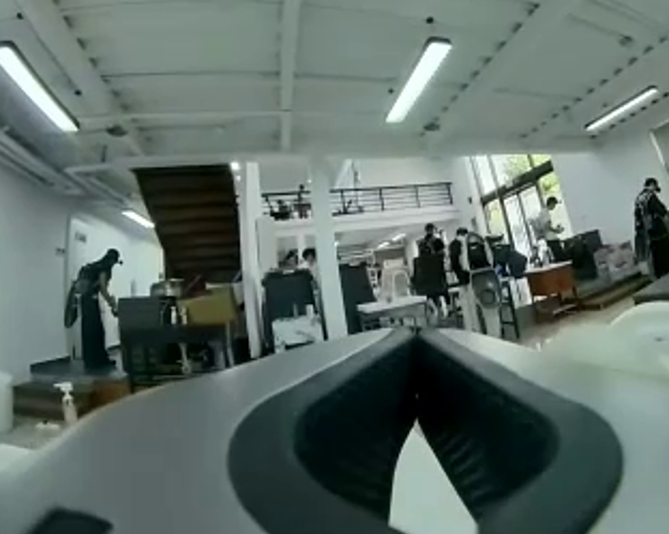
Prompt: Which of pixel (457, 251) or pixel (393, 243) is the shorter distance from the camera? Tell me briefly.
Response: The nearer to the camera, of pixel (457, 251) and pixel (393, 243), is pixel (457, 251).

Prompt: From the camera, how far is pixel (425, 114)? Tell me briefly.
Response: Pixel (425, 114) has a depth from the camera of 11.0 ft.

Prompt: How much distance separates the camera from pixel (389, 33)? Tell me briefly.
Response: Along the camera's viewing axis, pixel (389, 33) is 6.5 ft out.

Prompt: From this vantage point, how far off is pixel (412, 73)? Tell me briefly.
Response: Pixel (412, 73) appears at a camera distance of 6.8 ft.

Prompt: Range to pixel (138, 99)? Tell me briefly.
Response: The estimated depth of pixel (138, 99) from the camera is 8.7 ft.

